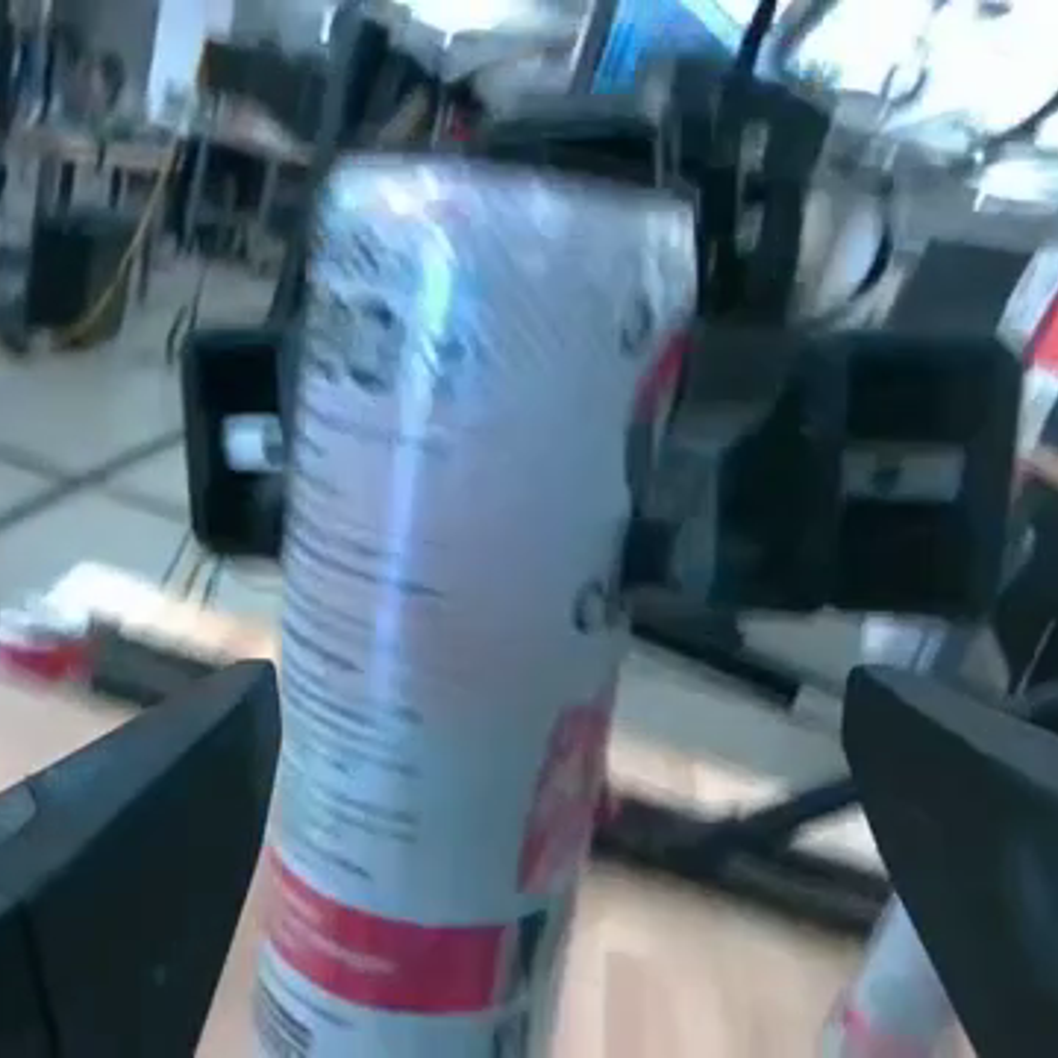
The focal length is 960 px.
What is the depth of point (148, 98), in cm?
476.2
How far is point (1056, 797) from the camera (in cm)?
7.3
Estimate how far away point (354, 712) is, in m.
0.138
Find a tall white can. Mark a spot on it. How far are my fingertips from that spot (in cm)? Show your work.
Where the fingertips would meet: at (566, 704), depth: about 11.0 cm
Tall white can: at (501, 277), depth: about 12.7 cm
Ahead = object depth - fingertip depth = 12.7 - 11.0 = 1.7 cm
Right of the fingertips: about -0.7 cm
Down from the fingertips: about -5.4 cm
Total distance = sqrt(ahead^2 + right^2 + down^2) = sqrt(1.7^2 + (-0.7)^2 + (-5.4)^2) = 5.7 cm
